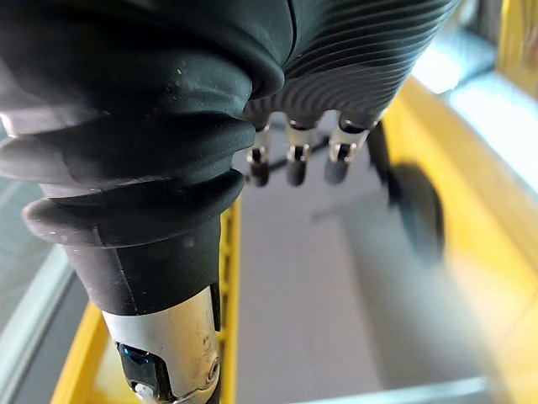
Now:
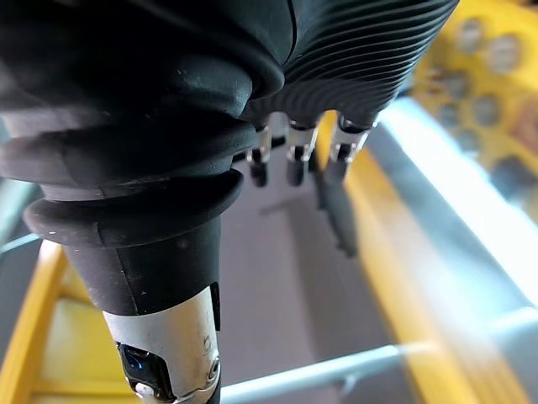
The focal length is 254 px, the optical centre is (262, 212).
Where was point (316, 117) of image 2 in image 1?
on the gripper
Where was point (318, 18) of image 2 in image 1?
on the gripper
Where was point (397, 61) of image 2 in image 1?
on the gripper
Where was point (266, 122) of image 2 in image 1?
on the gripper
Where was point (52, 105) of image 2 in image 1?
on the gripper
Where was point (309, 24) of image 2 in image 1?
on the gripper
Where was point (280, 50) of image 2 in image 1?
on the gripper
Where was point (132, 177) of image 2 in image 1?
on the gripper
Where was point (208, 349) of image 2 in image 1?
on the gripper
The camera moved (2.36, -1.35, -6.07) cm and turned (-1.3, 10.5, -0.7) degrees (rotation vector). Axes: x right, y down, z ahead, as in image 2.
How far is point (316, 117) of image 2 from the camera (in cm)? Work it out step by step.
Same point in image 1: it moves with the camera, so can't triangulate
Depth ≈ 13.2 cm
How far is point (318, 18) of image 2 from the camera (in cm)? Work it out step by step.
Same point in image 1: it moves with the camera, so can't triangulate
Depth ≈ 6.8 cm
